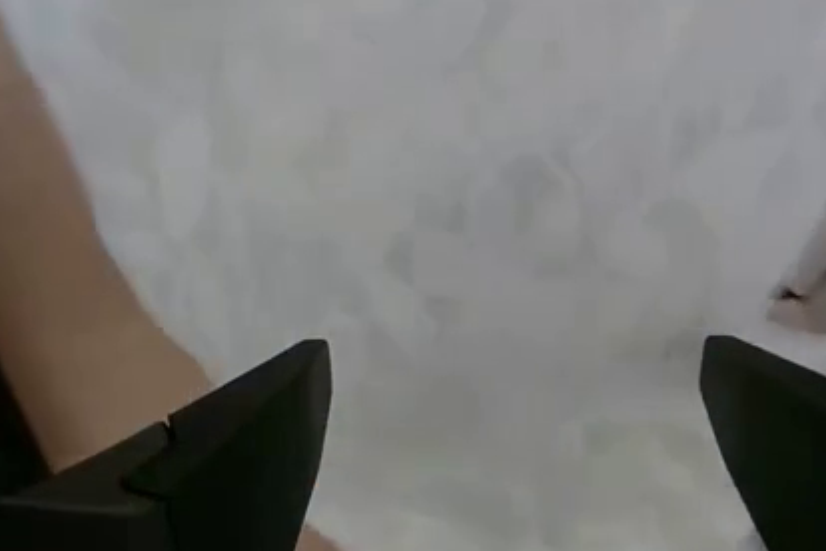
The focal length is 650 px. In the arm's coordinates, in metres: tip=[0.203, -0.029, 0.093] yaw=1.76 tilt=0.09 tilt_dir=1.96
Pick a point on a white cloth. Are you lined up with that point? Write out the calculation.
White cloth: pixel (471, 116)
Where the gripper would land: (455, 199)
Offset right in the picture ≈ 0.005 m
Offset up in the picture ≈ 0.027 m
Picture right, in the arm's axes = (cos(yaw), sin(yaw)) = (cos(1.76), sin(1.76)) = (-0.188, 0.982)
Picture up, in the arm's axes = (-sin(yaw), cos(yaw)) = (-0.982, -0.188)
Move = offset right · picture right + offset up · picture up = 0.005 · (-0.188, 0.982) + 0.027 · (-0.982, -0.188) = (-0.027, 0.000) m
New position = tip + move = (0.203, -0.029) + (-0.027, 0.000) = (0.176, -0.029) m
Length of the move = √((-0.027)² + 0.000²) = 0.027 m
Lined up (within 0.02 m)? 0.027 ≥ 0.02, so no
